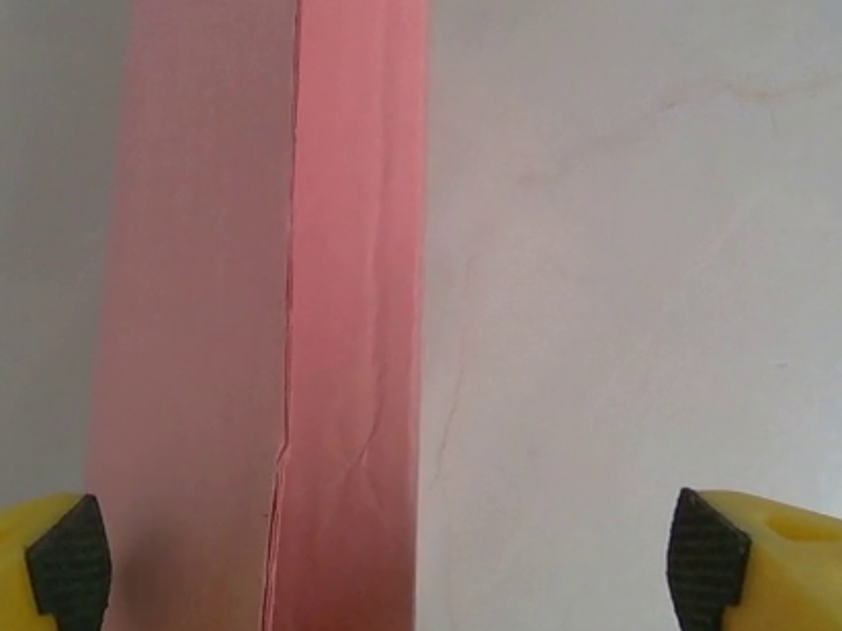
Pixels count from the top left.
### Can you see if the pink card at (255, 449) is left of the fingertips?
Yes.

